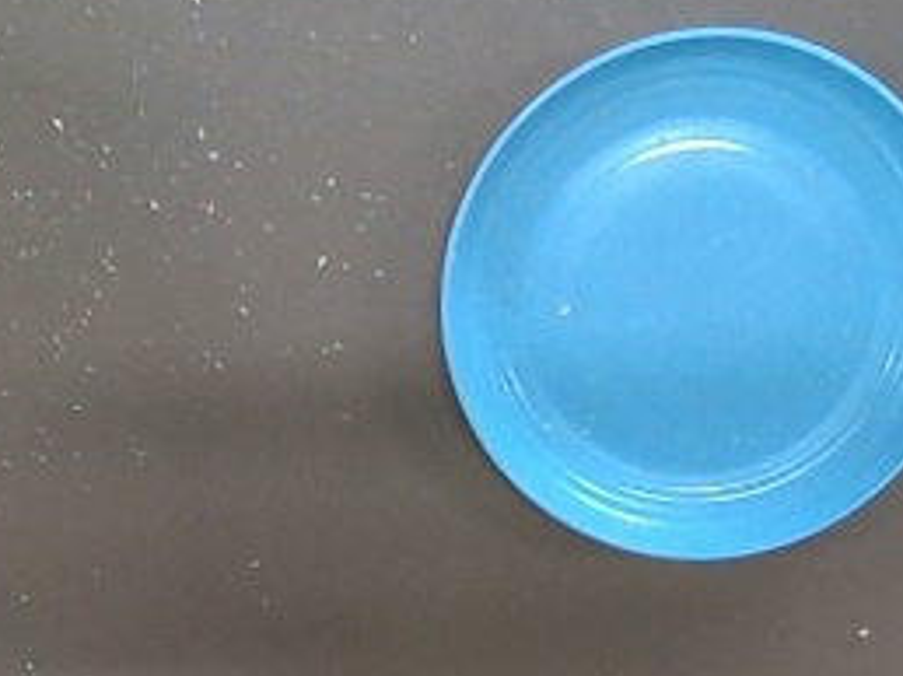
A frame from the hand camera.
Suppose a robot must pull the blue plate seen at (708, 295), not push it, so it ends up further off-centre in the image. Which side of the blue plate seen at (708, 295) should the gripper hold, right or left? Right
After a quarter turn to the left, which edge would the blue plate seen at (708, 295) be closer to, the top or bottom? Top
